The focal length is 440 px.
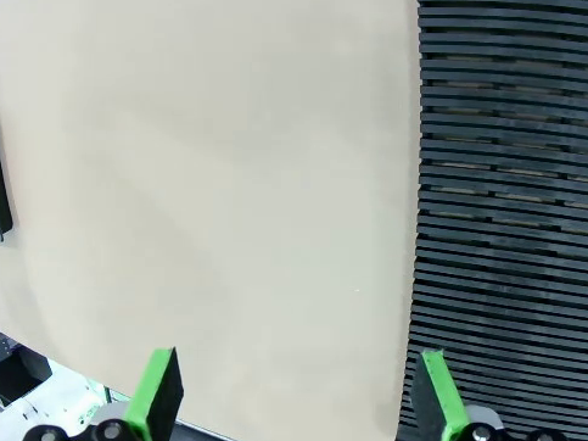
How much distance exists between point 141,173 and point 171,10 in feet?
0.510

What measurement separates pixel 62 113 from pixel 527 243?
0.467 metres

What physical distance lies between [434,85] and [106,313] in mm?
455

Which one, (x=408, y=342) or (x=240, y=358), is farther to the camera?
(x=240, y=358)

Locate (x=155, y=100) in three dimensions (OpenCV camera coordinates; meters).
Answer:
(-0.123, -0.108, 0.366)

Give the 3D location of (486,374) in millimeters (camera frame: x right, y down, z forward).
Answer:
(135, 107, 272)

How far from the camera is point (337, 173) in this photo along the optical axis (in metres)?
0.308

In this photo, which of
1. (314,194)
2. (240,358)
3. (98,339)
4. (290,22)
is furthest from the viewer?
(98,339)

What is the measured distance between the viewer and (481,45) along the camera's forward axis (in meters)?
0.219

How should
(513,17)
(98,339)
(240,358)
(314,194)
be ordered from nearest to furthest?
(513,17), (314,194), (240,358), (98,339)

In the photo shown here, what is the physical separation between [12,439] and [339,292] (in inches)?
30.16

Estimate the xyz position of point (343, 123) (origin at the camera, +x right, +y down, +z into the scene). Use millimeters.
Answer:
(34, -67, 295)

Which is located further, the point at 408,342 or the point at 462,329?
the point at 408,342

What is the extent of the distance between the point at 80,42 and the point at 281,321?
0.346m

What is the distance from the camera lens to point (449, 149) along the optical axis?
0.245 m

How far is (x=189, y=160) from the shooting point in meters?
0.367

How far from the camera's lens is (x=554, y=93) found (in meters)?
0.207

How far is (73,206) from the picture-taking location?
0.470 meters

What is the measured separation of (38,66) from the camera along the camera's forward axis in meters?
0.436

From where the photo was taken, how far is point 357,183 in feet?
0.995

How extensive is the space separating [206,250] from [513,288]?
25.9 centimetres

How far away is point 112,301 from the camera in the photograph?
486mm
